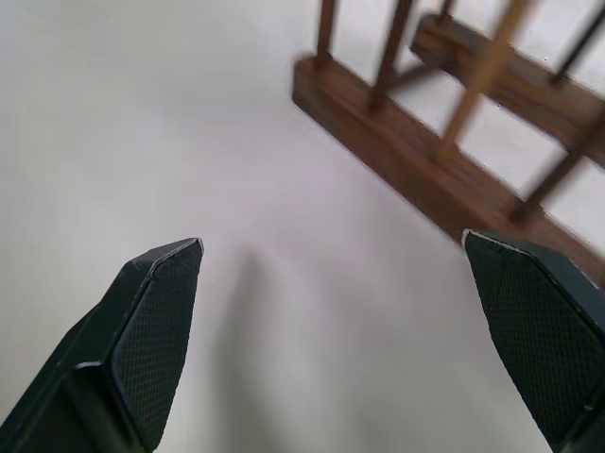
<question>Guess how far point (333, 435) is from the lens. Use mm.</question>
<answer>109 mm</answer>
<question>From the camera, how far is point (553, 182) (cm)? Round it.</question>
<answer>13 cm</answer>
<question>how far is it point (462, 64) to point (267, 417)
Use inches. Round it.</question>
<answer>9 in</answer>
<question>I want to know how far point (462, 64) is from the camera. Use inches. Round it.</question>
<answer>9 in</answer>
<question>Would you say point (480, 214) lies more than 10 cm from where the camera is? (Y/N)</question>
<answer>Y</answer>
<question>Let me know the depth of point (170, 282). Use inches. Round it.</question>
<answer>3 in</answer>
